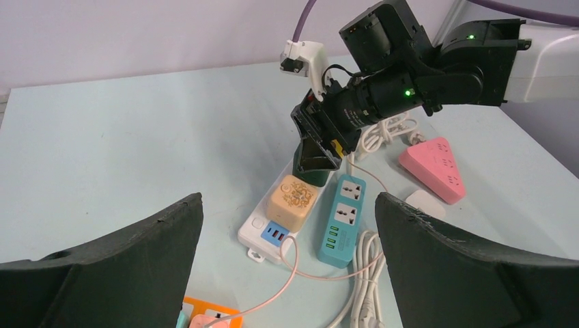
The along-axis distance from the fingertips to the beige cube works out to 14.6 cm.
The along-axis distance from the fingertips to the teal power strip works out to 12.7 cm.
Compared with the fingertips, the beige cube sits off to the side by 0.3 cm to the right.
